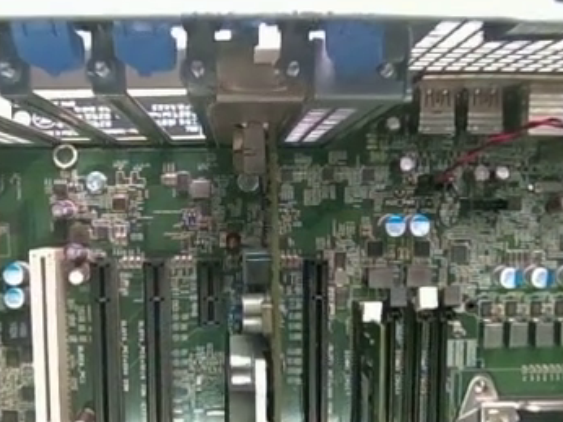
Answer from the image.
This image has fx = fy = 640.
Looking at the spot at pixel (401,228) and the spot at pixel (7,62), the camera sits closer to the spot at pixel (7,62).
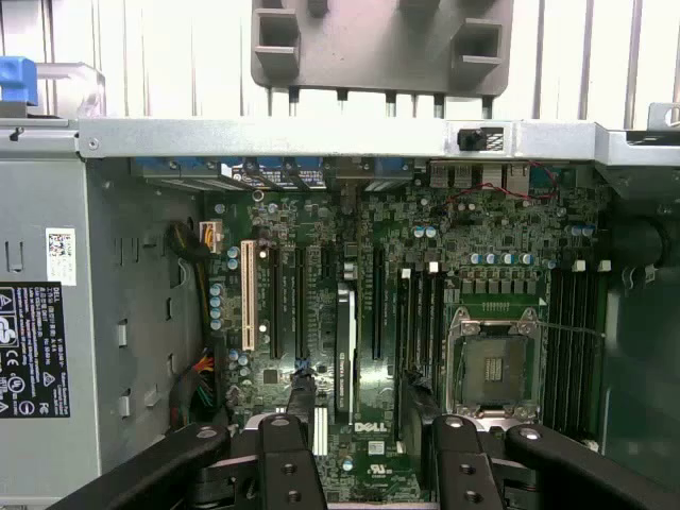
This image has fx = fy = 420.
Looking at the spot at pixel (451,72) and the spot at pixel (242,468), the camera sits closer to the spot at pixel (242,468).
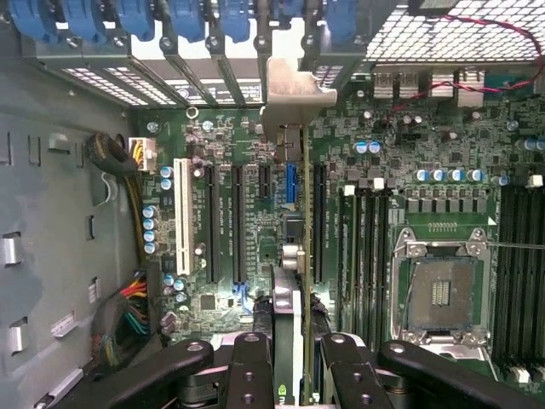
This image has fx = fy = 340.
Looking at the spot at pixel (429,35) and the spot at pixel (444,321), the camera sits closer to the spot at pixel (429,35).
